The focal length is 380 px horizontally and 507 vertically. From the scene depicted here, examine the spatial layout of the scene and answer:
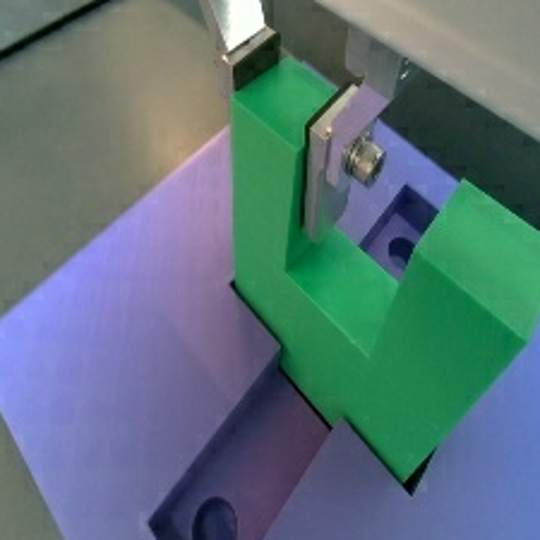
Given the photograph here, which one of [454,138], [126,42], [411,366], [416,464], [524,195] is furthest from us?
[126,42]

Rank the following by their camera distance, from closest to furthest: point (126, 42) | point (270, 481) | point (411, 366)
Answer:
point (411, 366) < point (270, 481) < point (126, 42)

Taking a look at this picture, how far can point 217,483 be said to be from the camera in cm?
16.4

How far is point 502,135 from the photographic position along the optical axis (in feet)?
0.859

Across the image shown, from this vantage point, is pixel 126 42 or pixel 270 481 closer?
pixel 270 481

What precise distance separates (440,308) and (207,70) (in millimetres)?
292

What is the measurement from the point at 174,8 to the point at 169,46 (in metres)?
0.050

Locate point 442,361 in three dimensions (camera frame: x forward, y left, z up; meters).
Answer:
(0.107, -0.049, -0.020)

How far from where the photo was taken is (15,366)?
0.158 m

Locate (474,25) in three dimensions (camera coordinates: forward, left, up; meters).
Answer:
(0.062, -0.034, 0.031)

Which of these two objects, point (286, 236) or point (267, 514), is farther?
point (267, 514)

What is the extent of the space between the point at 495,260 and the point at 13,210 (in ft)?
0.952

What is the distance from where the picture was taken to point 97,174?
0.907 feet

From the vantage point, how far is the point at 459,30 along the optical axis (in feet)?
0.208

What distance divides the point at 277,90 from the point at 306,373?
0.308 feet

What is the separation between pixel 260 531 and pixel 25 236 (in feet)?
0.694

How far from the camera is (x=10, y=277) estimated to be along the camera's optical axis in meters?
0.237

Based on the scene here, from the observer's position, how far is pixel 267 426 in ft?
0.576

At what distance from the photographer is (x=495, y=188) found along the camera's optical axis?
27.4cm

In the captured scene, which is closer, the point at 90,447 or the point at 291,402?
the point at 90,447

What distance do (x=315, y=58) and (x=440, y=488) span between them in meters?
0.284

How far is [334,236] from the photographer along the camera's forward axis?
0.160 metres

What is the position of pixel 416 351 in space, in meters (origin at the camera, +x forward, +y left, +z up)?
(0.113, -0.044, -0.018)
